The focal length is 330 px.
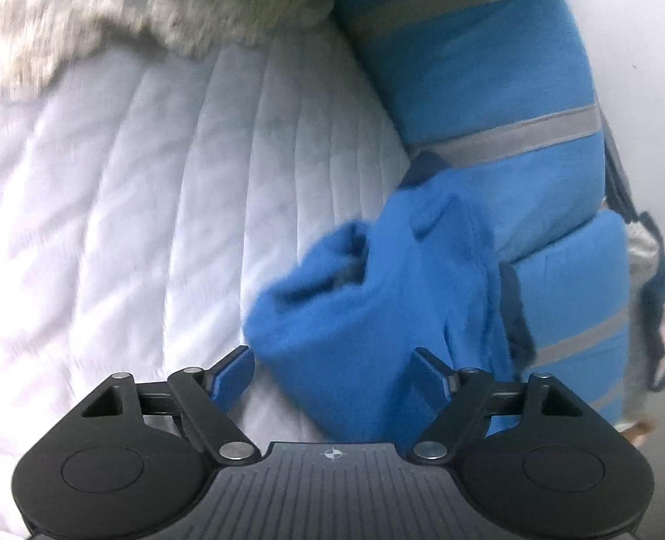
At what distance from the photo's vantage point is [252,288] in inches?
7.16

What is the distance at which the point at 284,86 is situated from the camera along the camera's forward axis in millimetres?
245

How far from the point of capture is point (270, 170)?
8.47 inches

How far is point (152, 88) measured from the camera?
0.470 feet

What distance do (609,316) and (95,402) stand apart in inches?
26.66

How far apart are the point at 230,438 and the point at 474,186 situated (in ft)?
1.364

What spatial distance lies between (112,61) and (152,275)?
0.123 meters

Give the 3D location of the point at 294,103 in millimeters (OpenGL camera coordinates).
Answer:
(-32, 142, -253)

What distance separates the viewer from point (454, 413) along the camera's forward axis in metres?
0.073

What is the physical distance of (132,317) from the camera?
122 mm

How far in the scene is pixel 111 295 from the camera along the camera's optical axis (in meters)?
0.116

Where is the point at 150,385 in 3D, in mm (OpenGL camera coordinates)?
(-59, -37, -89)

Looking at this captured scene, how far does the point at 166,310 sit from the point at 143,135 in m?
0.091

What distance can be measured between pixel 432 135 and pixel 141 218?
357 mm

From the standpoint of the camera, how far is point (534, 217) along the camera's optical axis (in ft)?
1.288

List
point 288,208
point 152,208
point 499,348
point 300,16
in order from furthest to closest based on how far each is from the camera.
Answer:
1. point 499,348
2. point 300,16
3. point 288,208
4. point 152,208

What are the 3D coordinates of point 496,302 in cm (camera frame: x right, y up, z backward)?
(15.8, -3.0, -28.6)

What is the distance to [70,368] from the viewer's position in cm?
9.4

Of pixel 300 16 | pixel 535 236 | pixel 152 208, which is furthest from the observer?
pixel 535 236

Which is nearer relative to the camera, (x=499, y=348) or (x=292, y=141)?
(x=292, y=141)

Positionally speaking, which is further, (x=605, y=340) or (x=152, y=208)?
(x=605, y=340)

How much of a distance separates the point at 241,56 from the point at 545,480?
28.8cm

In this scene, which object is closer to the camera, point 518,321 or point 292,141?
point 292,141
